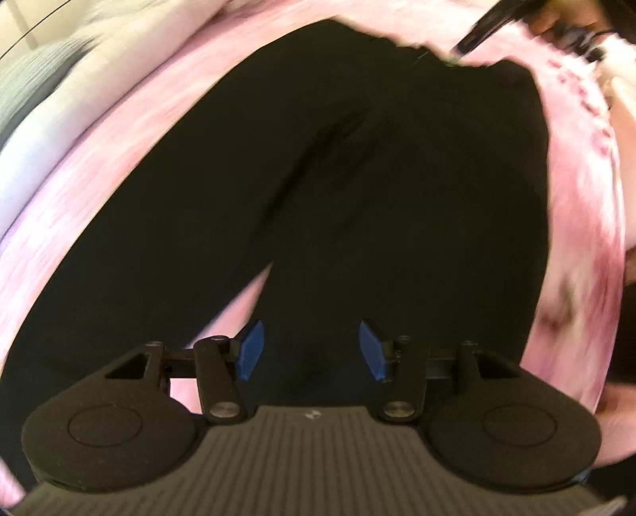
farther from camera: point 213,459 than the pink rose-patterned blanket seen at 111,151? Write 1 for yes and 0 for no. 0
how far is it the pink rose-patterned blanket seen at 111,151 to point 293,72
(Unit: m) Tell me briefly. roughly 0.298 m
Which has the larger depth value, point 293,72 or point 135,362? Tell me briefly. Point 293,72, it's more distant.
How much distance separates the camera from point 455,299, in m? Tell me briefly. Looks like 0.237 m.
